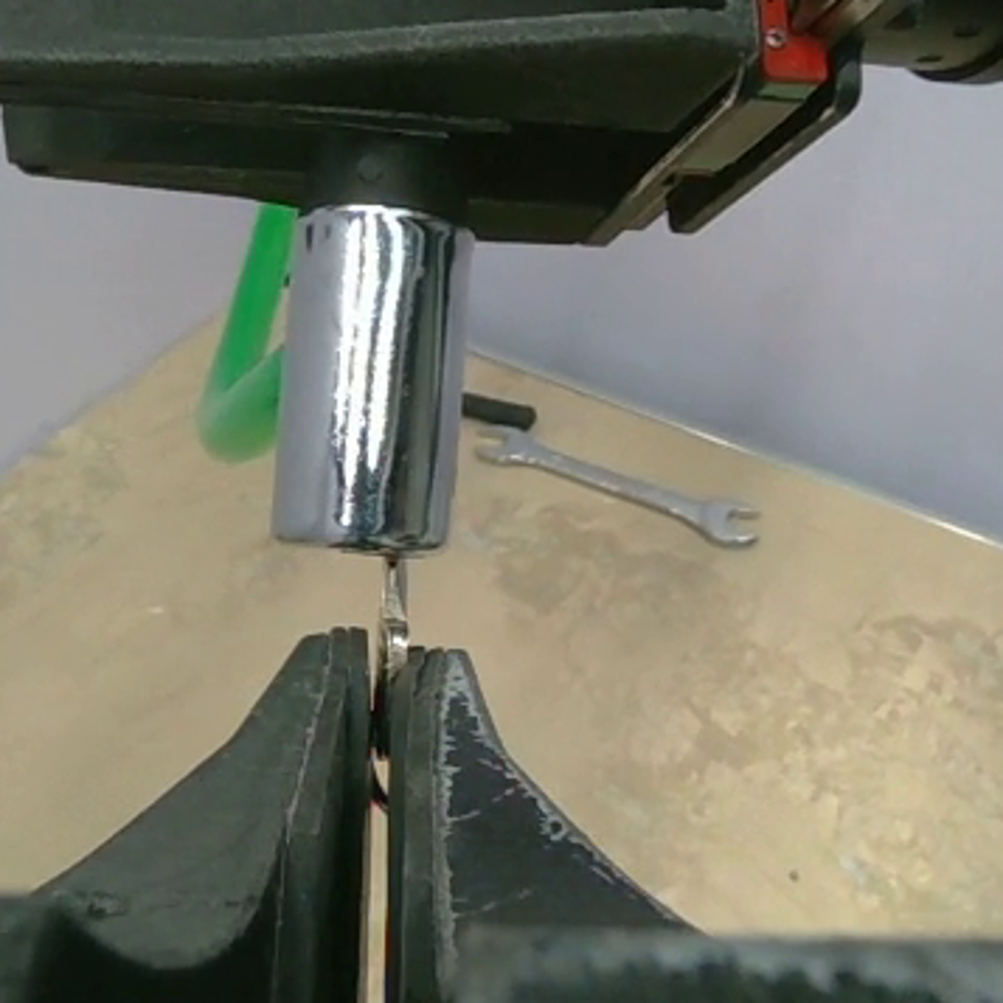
<question>Locate the tan table and estimate the distance from the camera (cm).</question>
<answer><818, 664>, 61.2 cm</answer>
